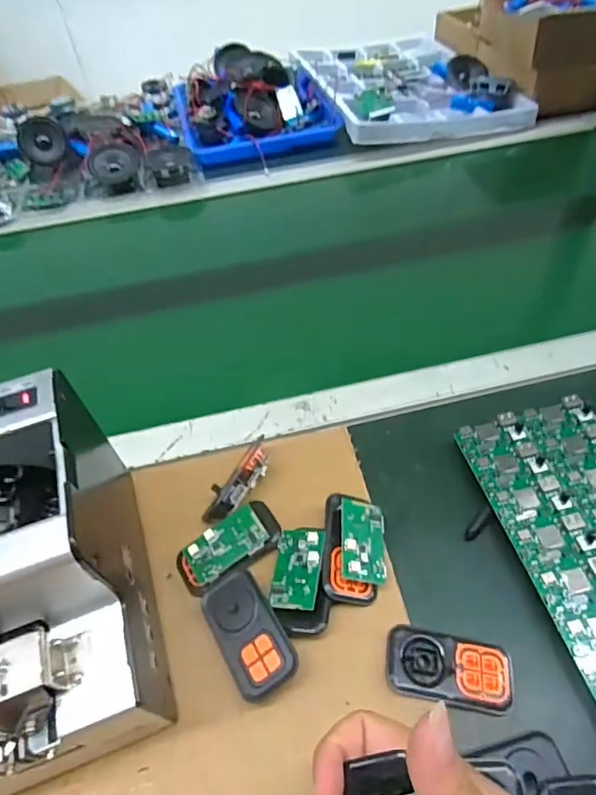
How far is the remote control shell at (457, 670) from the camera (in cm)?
31.0
